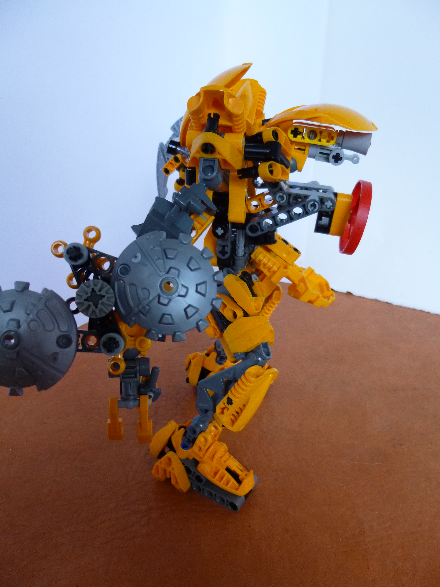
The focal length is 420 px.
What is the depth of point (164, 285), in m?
0.138
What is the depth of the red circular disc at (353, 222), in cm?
22.8
